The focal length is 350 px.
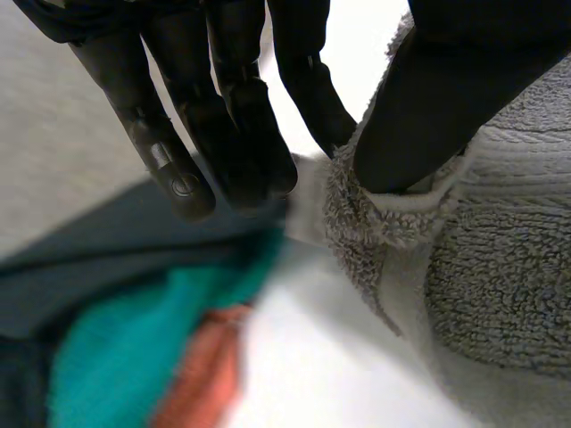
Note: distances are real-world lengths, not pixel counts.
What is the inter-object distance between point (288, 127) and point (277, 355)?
0.805 ft

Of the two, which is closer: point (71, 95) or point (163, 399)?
point (163, 399)

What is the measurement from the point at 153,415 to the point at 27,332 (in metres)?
0.10

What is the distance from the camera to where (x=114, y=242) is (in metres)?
0.23

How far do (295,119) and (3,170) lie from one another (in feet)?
1.40

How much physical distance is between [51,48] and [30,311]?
0.43 metres

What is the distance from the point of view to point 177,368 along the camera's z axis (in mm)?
222

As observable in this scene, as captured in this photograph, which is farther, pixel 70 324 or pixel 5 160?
pixel 5 160

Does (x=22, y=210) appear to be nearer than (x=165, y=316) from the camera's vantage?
No

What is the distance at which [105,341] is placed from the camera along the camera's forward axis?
219 mm

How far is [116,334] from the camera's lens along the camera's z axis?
0.22 meters

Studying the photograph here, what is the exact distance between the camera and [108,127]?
541 mm

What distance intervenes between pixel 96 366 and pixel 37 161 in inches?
16.56

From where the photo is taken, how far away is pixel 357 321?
201mm

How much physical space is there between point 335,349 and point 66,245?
7.54 inches

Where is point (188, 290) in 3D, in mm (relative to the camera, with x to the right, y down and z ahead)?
(-65, 49, 233)

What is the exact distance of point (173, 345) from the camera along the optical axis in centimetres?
21.8

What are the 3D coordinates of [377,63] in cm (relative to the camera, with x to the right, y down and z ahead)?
(8.0, -13.4, 30.5)

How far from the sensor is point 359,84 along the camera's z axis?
316mm

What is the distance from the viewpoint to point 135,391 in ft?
0.68

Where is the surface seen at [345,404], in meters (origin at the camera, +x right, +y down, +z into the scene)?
(0.031, 0.098, 0.182)
